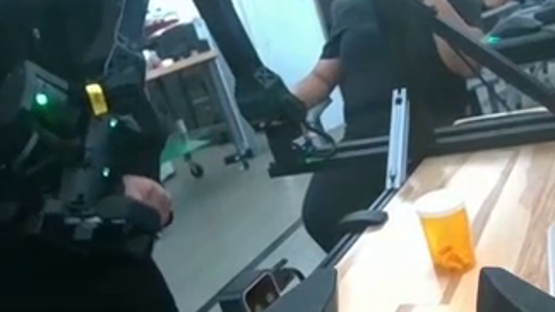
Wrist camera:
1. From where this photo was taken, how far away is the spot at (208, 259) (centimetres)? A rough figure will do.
It's 306 centimetres away.
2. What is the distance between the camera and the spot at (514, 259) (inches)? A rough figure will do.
Looks like 18 inches.
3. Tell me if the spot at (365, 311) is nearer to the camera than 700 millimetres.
yes
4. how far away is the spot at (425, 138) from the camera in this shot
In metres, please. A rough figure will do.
0.80 metres.
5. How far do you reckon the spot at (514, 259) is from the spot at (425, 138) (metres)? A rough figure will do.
Looks like 0.36 metres.
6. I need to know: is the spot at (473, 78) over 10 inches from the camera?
yes
